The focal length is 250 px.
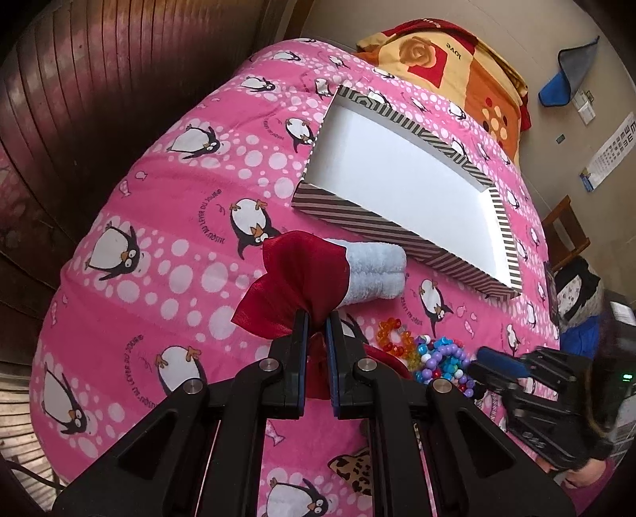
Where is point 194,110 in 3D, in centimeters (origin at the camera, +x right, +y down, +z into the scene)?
(-13.8, -17.3, 21.9)

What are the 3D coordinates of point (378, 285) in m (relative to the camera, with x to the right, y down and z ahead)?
(0.047, 0.019, 0.176)

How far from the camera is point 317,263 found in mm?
107

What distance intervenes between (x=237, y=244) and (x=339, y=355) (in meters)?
0.131

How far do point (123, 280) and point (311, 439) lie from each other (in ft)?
0.588

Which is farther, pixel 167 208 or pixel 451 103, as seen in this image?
pixel 451 103

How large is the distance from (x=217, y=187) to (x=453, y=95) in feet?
1.983

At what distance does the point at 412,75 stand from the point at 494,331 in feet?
1.852

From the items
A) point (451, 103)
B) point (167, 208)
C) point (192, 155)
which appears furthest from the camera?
point (451, 103)

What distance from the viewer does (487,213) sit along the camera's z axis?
0.353m

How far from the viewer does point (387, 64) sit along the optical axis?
18.05 inches

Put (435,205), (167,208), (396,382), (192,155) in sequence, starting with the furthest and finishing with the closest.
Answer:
(435,205) → (192,155) → (167,208) → (396,382)

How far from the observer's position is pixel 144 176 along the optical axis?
0.573 ft

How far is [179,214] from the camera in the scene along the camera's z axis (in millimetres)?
175

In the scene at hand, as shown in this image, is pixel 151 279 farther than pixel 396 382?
Yes

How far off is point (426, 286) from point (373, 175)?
0.459 feet

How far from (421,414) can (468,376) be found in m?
0.177

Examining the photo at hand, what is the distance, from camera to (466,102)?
44.4 cm

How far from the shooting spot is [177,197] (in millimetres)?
179

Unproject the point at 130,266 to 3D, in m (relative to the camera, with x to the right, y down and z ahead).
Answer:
(-0.136, 0.004, 0.145)

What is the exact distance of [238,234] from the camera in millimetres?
188

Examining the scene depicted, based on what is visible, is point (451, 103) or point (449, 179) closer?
point (449, 179)

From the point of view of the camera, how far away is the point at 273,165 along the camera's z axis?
227 mm
